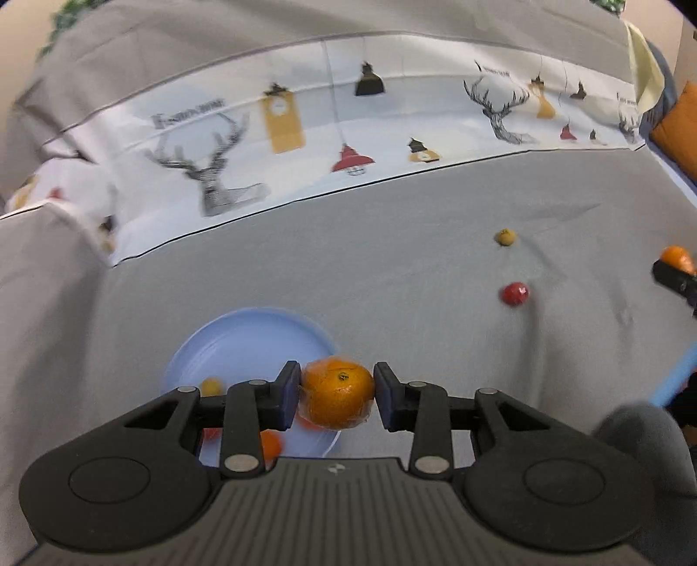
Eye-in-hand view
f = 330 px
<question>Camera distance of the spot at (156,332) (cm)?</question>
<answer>37.9</answer>
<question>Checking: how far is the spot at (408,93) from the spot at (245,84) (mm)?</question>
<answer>308</answer>
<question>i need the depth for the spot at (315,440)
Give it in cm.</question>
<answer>29.3</answer>
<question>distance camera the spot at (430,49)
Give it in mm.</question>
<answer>477</answer>
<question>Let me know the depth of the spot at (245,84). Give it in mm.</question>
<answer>465</answer>
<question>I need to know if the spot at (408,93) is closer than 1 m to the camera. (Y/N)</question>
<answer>Y</answer>
